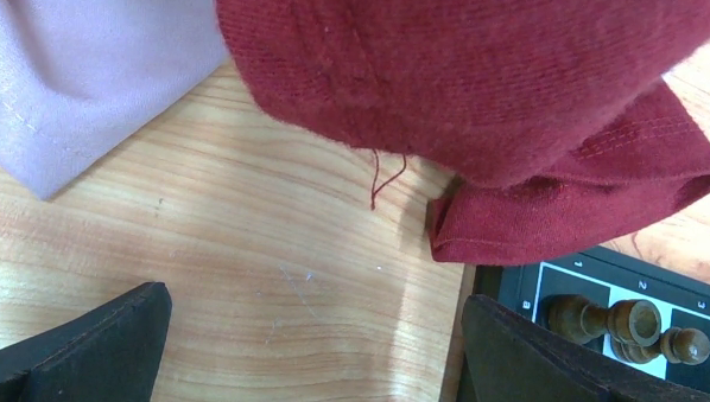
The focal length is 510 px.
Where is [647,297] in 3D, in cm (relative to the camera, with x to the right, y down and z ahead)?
(11.0, 3.7, 19.8)

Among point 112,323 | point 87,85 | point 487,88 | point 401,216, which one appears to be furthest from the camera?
point 401,216

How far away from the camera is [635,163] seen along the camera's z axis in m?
0.167

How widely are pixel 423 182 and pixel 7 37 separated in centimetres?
13.2

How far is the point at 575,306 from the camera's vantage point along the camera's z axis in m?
0.175

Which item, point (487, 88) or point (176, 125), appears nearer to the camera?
point (487, 88)

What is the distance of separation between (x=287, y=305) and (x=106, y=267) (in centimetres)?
5.6

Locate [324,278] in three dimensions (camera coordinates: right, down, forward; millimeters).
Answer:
(-10, 26, 168)

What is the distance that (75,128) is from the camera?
12.9cm

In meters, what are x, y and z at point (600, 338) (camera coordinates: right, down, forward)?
(0.087, 0.050, 0.186)

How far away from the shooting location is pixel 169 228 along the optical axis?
0.497ft

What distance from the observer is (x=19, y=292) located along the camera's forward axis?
133mm

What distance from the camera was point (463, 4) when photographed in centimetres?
4.1

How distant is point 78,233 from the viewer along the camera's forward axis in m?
0.142

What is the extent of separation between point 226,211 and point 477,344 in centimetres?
8.4

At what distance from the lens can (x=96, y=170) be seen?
0.480ft

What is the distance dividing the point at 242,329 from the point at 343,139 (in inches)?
4.03

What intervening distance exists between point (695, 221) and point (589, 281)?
0.285 ft

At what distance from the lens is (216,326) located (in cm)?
15.2

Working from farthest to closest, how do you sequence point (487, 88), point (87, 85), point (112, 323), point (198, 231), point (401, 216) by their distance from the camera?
point (401, 216), point (198, 231), point (87, 85), point (112, 323), point (487, 88)

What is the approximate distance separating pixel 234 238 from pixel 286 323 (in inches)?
1.24

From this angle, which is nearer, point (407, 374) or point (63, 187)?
point (63, 187)
